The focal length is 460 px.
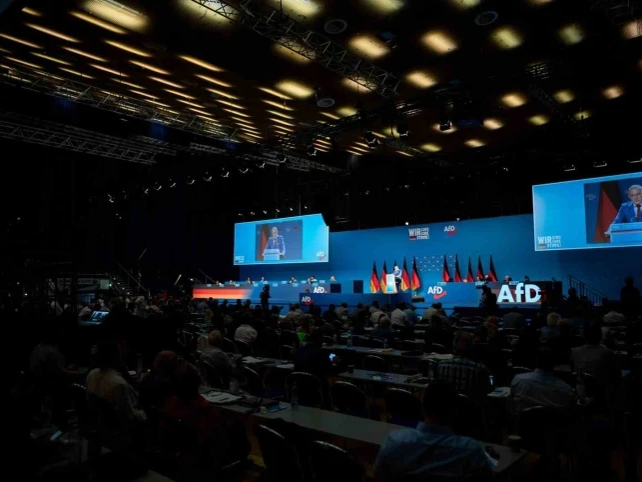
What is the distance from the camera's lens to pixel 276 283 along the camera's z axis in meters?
21.8

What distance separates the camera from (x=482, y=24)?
8071 mm

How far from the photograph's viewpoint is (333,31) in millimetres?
8551

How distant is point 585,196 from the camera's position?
46.0ft

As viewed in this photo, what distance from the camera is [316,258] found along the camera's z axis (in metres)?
20.6

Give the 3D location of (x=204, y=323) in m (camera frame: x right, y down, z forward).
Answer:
(-3.26, 2.30, 13.03)

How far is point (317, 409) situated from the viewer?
12.9 feet

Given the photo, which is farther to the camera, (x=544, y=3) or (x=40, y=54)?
(x=40, y=54)

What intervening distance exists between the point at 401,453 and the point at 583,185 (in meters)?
14.4

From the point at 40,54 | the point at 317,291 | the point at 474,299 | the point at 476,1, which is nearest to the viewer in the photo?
the point at 476,1

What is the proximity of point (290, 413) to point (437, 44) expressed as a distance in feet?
25.2

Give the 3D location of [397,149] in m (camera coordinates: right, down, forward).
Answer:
(2.71, -3.22, 16.24)

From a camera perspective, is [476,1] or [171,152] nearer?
[476,1]

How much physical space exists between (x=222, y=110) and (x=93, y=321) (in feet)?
21.5

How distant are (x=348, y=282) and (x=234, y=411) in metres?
17.8

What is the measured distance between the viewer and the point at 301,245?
21.4 metres

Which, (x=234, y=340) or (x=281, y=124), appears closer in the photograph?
(x=234, y=340)

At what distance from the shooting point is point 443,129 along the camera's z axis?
1120cm

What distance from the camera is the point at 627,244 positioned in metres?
13.1

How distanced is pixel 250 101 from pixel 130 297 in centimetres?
1104

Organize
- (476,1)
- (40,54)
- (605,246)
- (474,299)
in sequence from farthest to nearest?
(474,299) → (605,246) → (40,54) → (476,1)

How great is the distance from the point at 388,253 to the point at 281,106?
32.6 feet

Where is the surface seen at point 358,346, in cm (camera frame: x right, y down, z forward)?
(68, 189, 827)
